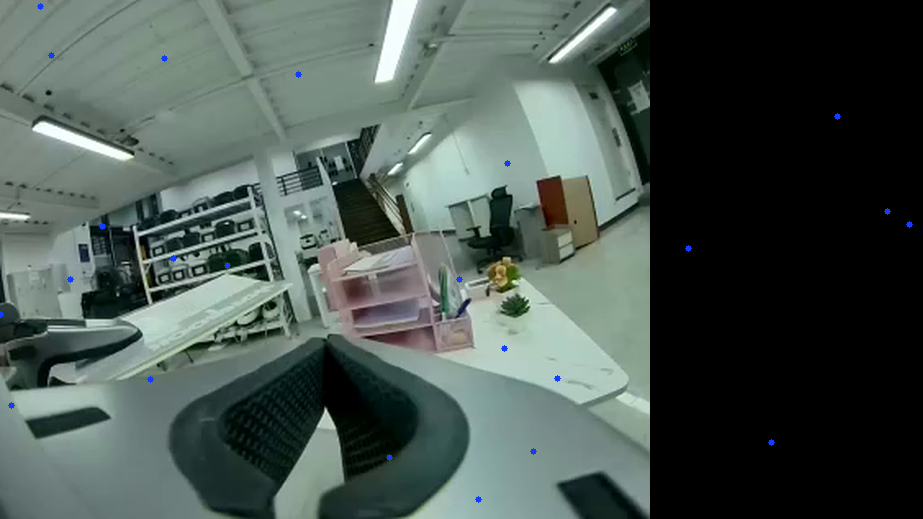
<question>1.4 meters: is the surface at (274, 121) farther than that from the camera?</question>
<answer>yes</answer>
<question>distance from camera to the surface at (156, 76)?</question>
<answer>1.58 meters</answer>
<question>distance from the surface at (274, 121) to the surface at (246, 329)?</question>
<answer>2.75 meters</answer>
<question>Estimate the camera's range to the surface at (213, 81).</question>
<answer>1.93 meters</answer>
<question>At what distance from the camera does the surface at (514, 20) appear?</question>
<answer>1.55 meters</answer>
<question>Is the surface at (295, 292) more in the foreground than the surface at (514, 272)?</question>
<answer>no</answer>
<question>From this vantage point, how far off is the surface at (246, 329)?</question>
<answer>3.24 meters</answer>
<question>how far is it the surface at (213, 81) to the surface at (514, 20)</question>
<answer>3.50 meters</answer>
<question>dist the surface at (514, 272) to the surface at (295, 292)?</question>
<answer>3.16 meters</answer>
